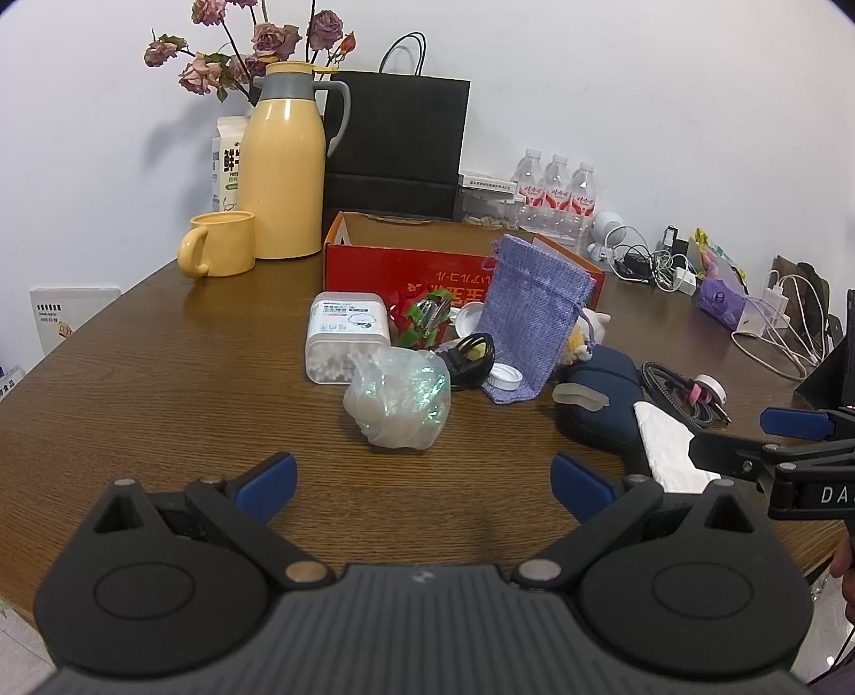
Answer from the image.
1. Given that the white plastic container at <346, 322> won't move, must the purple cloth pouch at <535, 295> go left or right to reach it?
left
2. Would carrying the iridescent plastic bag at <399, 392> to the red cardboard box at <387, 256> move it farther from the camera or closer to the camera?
farther
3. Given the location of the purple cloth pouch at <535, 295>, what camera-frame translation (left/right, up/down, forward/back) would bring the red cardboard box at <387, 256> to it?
right 12.8 centimeters, down 5.3 centimeters, back 9.0 centimeters
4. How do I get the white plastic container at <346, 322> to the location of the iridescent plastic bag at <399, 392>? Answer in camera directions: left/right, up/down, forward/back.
right 4.6 centimeters, down 4.6 centimeters, back 8.2 centimeters
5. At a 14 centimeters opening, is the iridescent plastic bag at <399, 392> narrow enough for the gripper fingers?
yes
